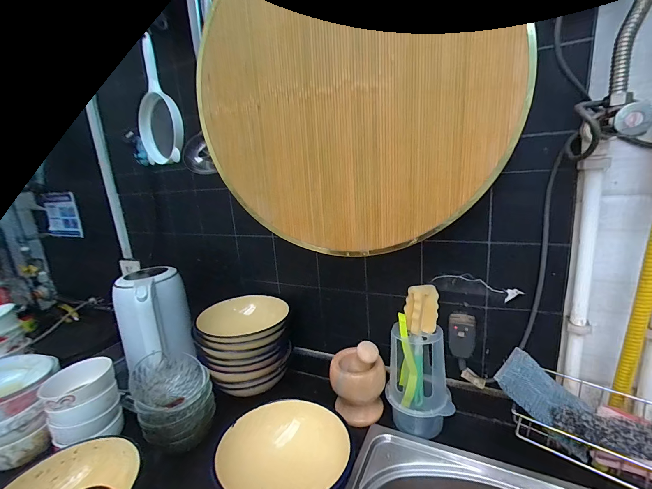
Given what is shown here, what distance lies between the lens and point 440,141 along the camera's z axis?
0.420 metres

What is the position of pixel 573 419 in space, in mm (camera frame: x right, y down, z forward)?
(290, 206, 367)

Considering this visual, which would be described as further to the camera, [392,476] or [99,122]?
[99,122]

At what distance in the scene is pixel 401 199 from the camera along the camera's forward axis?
0.451 meters

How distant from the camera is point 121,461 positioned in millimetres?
492

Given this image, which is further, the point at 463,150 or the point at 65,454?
the point at 65,454

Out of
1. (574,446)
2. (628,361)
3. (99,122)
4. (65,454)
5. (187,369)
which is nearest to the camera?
(574,446)

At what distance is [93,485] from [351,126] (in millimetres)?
660

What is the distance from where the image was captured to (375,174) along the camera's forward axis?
0.449 meters

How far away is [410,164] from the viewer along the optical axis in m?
0.436

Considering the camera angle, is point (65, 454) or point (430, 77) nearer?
point (430, 77)

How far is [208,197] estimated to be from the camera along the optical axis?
0.792 metres

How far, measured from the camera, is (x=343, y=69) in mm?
424

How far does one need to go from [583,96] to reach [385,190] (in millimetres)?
278

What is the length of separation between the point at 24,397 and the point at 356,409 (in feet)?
1.825

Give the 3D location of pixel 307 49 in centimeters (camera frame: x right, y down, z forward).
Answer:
(-2.5, -26.7, 42.9)

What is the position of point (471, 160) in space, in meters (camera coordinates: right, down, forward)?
(0.195, -0.112, 0.419)

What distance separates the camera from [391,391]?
1.872 feet

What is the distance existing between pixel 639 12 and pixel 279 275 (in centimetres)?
67.1

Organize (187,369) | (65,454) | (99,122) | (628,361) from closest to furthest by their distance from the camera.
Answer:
(628,361) → (65,454) → (187,369) → (99,122)

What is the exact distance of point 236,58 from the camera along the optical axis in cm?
45.4

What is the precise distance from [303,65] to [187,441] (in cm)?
62.6

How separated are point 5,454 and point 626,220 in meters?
1.016
